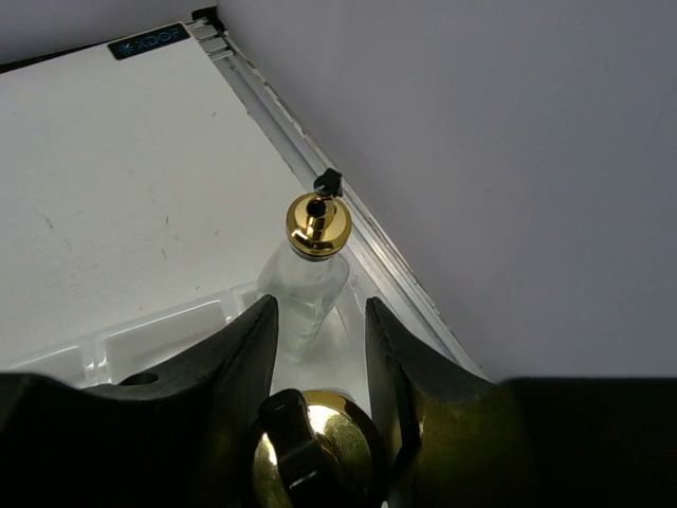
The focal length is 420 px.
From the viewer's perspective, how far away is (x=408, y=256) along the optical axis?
54.3cm

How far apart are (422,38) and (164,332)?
0.35 metres

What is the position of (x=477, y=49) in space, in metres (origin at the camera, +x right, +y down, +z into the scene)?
(0.106, -0.162, 0.315)

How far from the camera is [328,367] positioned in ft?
1.47

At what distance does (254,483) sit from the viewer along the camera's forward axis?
86 mm

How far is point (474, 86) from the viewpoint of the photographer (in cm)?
33.5

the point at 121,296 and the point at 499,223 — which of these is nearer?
the point at 499,223

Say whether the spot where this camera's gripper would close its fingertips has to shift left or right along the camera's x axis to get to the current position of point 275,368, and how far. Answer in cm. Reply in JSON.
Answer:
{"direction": "left", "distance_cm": 6.1}

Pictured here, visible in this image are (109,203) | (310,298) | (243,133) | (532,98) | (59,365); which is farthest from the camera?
(243,133)

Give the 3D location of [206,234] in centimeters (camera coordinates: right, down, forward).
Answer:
(-15.5, -3.1, 48.5)

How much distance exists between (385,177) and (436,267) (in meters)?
0.13

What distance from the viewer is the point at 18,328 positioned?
41.4 cm

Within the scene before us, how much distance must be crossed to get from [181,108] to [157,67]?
0.261 feet

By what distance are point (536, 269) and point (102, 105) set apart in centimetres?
55.2

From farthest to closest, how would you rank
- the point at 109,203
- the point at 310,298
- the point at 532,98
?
the point at 109,203, the point at 532,98, the point at 310,298

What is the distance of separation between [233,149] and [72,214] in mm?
202

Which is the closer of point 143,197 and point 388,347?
point 388,347

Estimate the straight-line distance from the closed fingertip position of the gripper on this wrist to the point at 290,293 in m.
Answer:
0.12

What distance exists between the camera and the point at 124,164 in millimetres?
503

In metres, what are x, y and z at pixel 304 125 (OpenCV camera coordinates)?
(-0.051, -0.197, 0.603)

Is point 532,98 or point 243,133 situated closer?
point 532,98

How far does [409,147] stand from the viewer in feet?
1.45

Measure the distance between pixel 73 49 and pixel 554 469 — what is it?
729 mm

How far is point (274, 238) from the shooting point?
1.629 feet

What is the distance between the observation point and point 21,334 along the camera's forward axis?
16.24 inches

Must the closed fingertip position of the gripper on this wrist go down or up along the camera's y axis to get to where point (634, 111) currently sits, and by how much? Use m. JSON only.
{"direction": "up", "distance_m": 0.108}

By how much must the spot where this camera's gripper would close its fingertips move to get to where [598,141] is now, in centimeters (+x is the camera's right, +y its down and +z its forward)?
(18.1, -9.7, 12.7)
